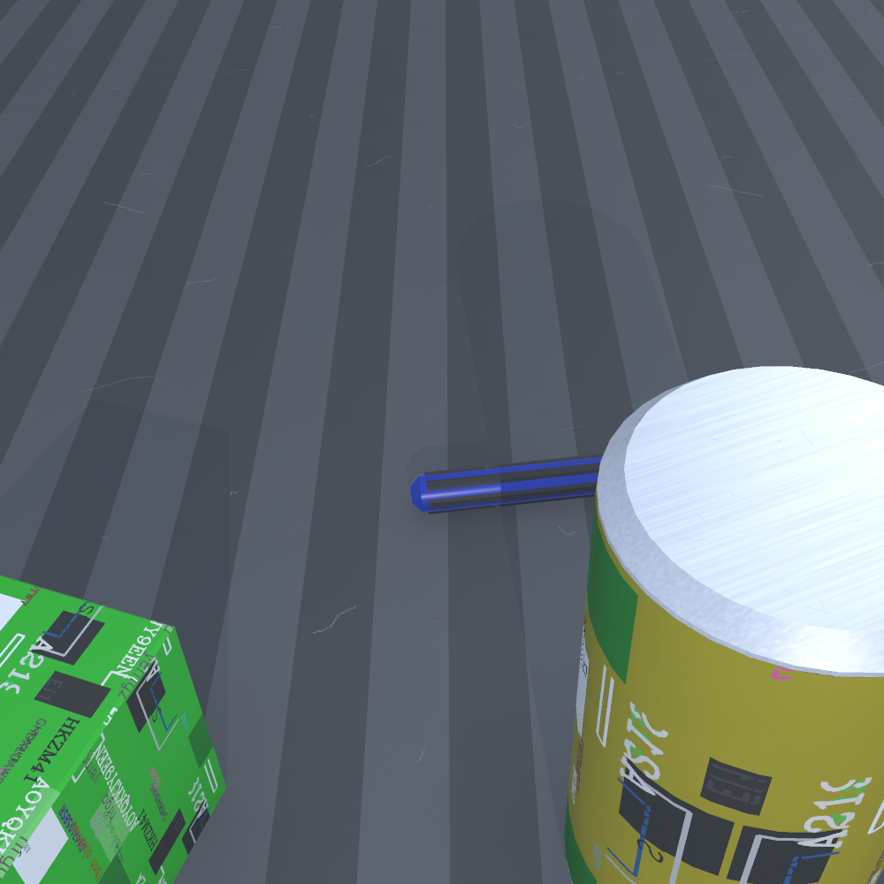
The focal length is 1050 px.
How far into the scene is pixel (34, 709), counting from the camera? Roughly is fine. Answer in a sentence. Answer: The camera is 8 inches from pixel (34, 709).
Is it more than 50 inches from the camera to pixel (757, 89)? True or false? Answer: false
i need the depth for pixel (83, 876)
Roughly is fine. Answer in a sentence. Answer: I'd estimate 8 inches.
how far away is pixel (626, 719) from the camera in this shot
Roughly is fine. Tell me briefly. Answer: Depth: 7 inches.
